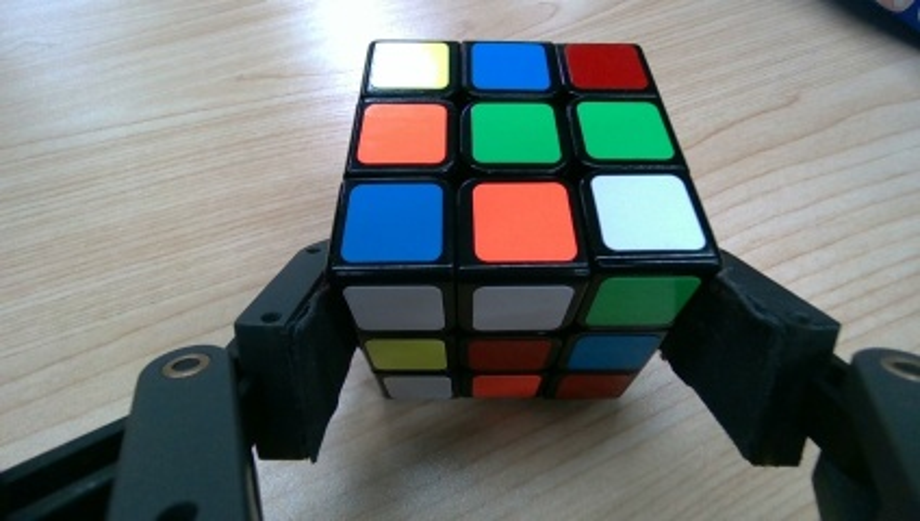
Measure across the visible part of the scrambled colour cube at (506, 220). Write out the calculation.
True size ≈ 5.4 cm
Edge pixels: (335, 220), (704, 220)
Apparent size = 704 - 335 = 369 px
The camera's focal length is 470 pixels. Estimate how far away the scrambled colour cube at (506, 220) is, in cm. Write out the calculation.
Distance from the camera = focal length * true size / apparent size = 470 * 5.4 / 369 = 6.9 cm
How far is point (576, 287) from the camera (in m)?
0.068
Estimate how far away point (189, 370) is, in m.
0.063
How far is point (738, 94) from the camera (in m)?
0.175
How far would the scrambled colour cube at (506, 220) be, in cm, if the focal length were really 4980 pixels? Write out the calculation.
Distance from the camera = focal length * true size / apparent size = 4980 * 5.4 / 369 = 72.9 cm
